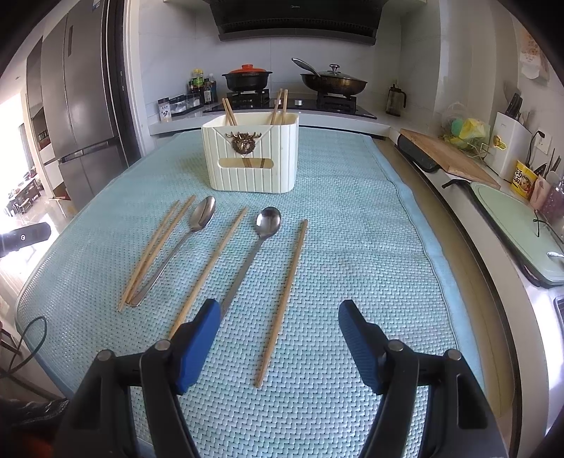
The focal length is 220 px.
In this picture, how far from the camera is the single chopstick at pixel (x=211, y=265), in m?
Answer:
0.253
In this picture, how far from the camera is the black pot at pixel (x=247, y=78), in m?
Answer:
0.788
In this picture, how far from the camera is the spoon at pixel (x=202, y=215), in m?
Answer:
0.306
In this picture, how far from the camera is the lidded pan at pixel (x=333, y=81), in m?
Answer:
0.709
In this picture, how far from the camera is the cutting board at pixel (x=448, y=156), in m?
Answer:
0.392
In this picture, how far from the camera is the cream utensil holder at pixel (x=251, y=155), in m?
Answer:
0.329
